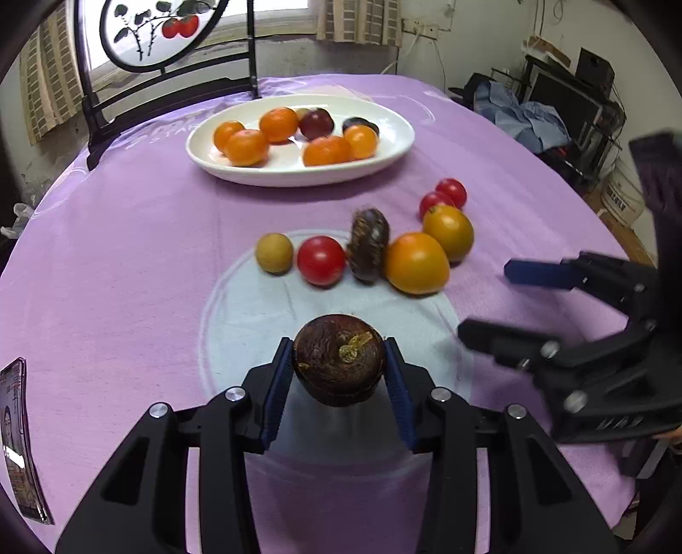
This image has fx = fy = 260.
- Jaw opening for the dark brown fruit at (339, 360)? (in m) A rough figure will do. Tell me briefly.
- Approximately 0.04 m.
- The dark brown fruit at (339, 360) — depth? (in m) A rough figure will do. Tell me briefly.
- Roughly 0.10 m.
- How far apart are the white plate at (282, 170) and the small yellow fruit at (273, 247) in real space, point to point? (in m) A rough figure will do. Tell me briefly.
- Estimated: 0.06 m.
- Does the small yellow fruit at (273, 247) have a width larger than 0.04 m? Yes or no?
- No
